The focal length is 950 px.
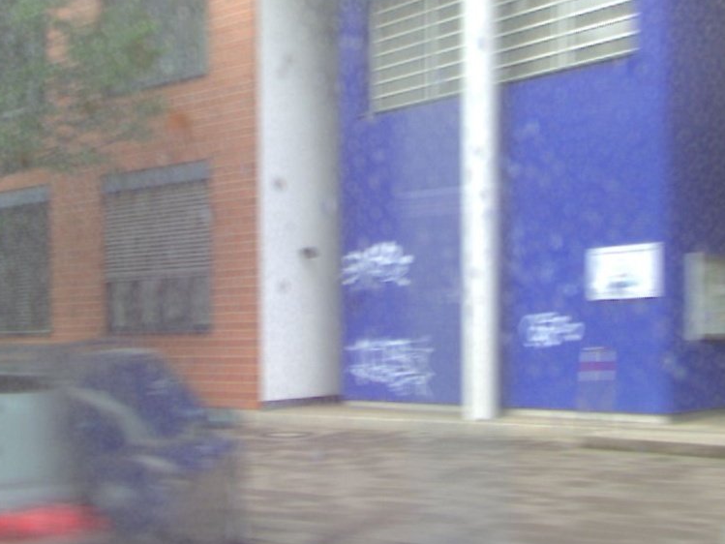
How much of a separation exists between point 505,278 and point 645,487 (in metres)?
4.90

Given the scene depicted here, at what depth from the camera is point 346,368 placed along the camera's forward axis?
47.7 feet

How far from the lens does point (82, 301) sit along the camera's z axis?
15.8 meters

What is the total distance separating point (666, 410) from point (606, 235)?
213 cm

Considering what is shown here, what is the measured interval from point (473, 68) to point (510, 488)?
6867 mm

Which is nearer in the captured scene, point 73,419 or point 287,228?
point 73,419

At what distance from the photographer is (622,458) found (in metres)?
9.75

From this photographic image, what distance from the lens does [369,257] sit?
1435 centimetres

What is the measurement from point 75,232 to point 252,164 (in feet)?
12.8

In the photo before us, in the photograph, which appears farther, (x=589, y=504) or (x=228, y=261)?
(x=228, y=261)

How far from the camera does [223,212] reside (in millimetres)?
14288

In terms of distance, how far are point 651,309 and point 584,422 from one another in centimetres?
179

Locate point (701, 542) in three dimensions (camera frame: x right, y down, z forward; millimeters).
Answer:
(2203, 1705, 6275)

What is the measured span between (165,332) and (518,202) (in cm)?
585

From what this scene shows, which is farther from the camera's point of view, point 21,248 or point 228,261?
point 21,248

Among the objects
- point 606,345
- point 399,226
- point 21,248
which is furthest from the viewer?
point 21,248

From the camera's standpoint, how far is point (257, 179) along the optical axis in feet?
46.0

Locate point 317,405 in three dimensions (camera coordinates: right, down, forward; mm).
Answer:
(-727, 2048, 15127)

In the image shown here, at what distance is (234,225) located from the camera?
14174 millimetres

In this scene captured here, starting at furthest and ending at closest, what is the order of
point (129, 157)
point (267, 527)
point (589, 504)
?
1. point (129, 157)
2. point (589, 504)
3. point (267, 527)

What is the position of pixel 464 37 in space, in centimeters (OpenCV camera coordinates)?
(19, -43, 191)

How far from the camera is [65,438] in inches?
124

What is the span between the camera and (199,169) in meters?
14.6
